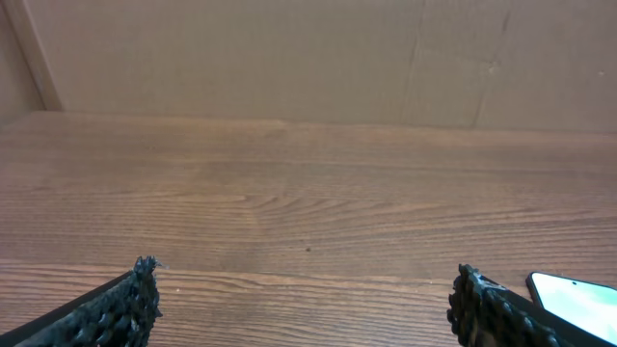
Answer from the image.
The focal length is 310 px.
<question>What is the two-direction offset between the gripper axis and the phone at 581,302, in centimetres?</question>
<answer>The alignment correction needed for the phone at 581,302 in the end effector's frame is 24.2 centimetres to the right and 15.1 centimetres down.</answer>
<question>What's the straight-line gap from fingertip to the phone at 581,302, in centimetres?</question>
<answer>The fingertips are 31.2 centimetres from the phone at 581,302.</answer>
